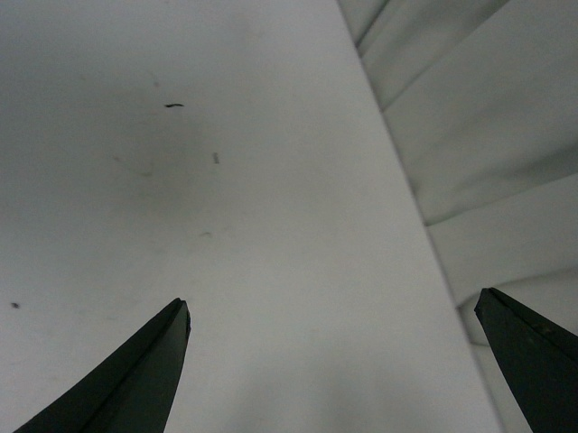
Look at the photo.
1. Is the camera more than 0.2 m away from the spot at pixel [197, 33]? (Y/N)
Y
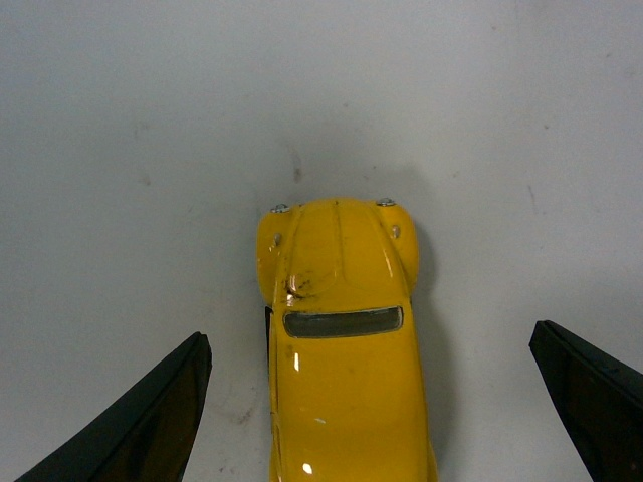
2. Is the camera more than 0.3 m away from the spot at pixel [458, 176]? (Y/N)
N
